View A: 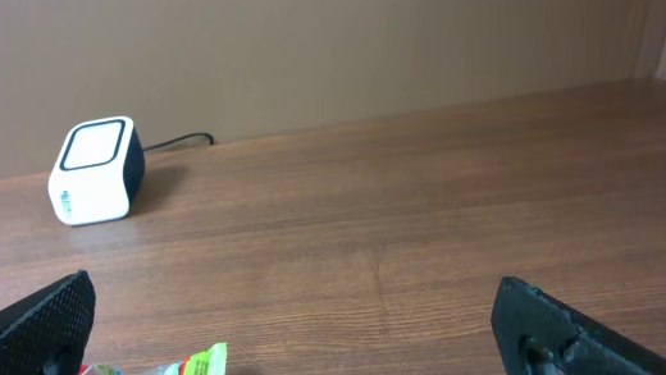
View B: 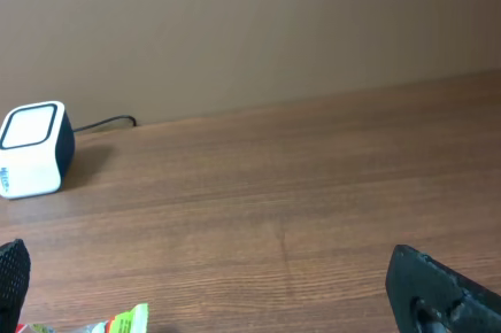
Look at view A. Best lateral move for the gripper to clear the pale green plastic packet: right.
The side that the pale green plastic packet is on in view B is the left.
